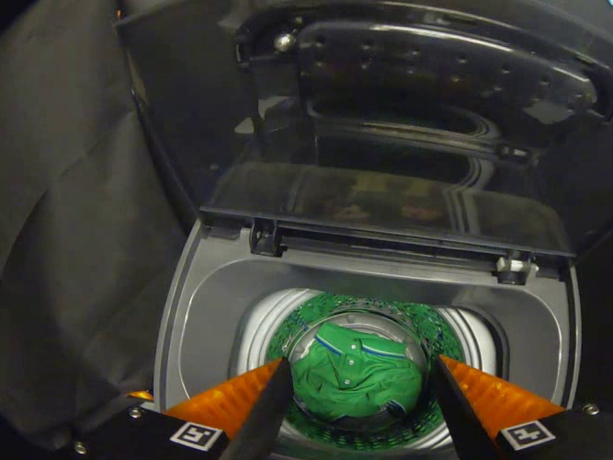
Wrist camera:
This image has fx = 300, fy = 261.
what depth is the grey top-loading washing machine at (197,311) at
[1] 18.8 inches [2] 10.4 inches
2
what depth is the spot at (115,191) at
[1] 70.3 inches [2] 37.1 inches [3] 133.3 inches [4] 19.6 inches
4
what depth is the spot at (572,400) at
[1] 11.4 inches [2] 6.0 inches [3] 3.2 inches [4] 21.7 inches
2
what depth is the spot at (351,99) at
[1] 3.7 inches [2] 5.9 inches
2
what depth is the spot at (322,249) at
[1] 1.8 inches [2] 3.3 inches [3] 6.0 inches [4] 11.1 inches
4
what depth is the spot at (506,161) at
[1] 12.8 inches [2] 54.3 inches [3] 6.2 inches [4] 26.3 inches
3
